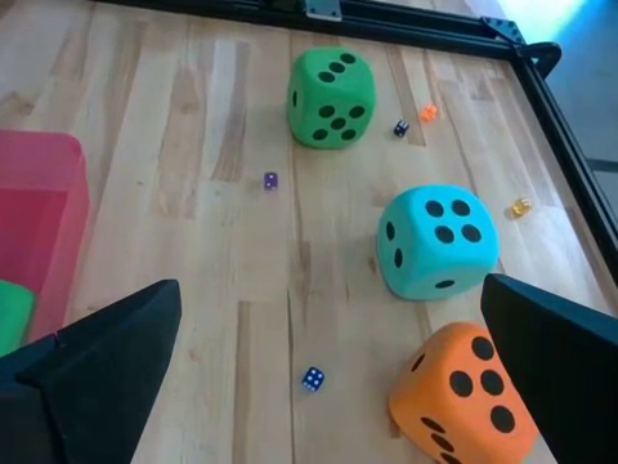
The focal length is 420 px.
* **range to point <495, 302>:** 104 millimeters
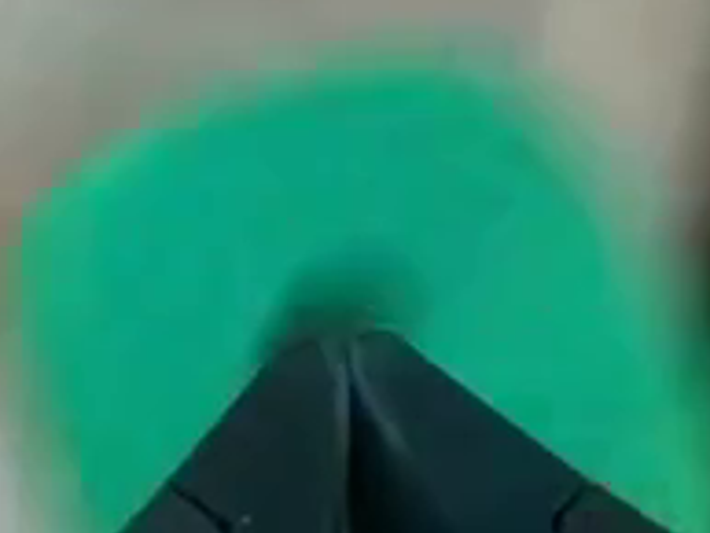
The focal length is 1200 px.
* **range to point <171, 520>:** 71 millimeters
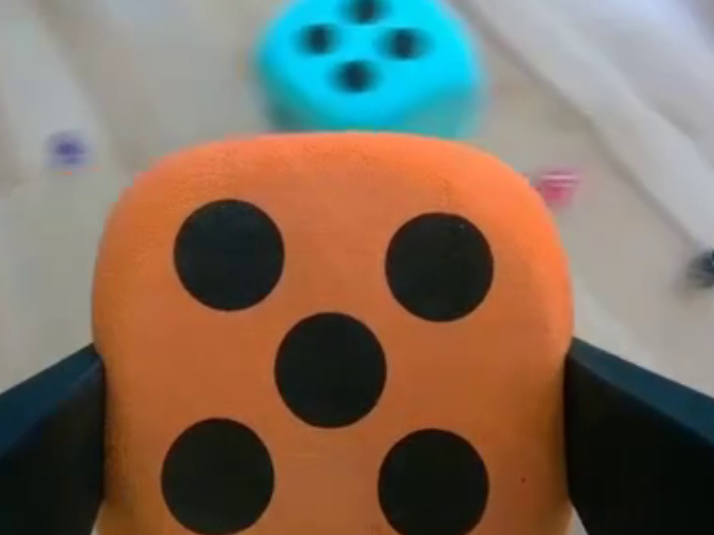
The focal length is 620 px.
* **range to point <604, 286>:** 308 millimeters
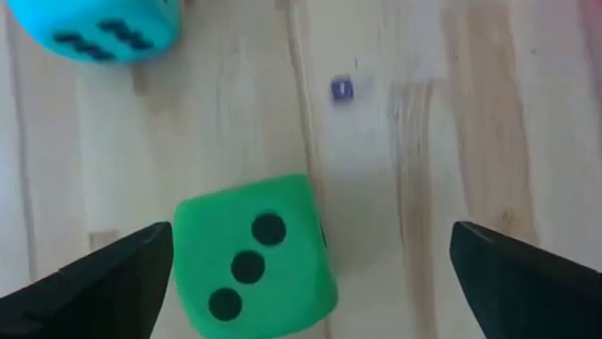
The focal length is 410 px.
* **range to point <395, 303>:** 271 millimeters
